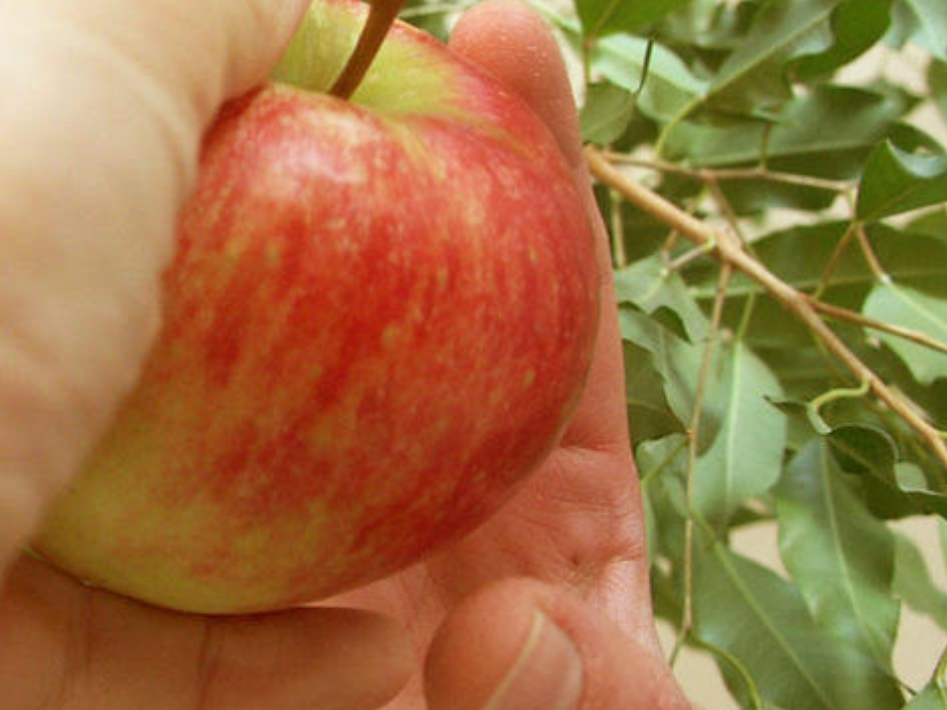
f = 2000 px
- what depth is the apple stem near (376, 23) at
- Approximately 26 cm.
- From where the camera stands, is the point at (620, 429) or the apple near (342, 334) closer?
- The apple near (342, 334).
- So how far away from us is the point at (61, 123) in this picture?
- Approximately 20 cm.
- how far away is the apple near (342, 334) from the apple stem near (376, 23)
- Approximately 5 cm.
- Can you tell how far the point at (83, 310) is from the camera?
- Approximately 20 cm.
